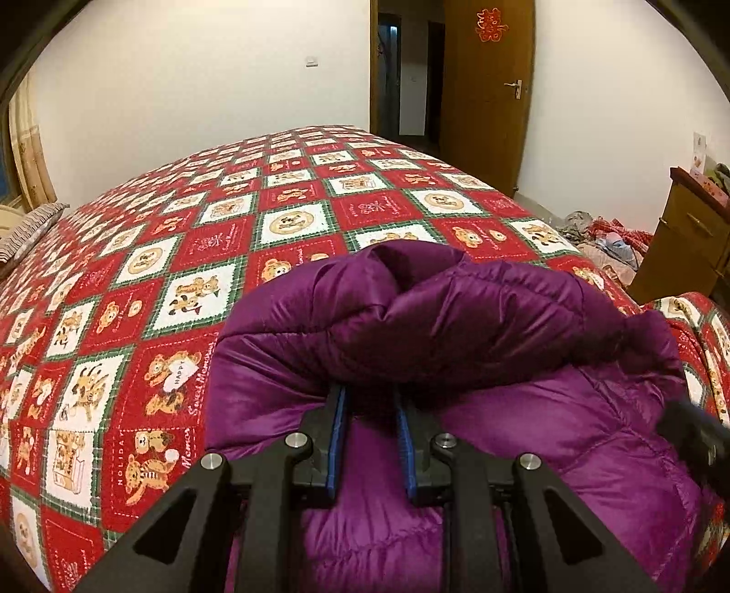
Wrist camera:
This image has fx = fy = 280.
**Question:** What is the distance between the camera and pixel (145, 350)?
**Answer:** 165 mm.

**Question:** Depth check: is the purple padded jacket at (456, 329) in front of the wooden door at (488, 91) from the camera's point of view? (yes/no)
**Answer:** Yes.

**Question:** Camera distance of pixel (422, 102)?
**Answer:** 2466 mm.

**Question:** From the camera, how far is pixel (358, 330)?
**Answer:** 92 mm.

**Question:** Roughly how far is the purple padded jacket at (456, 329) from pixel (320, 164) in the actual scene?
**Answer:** 487 mm.

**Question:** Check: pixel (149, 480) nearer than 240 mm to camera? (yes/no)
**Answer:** Yes.

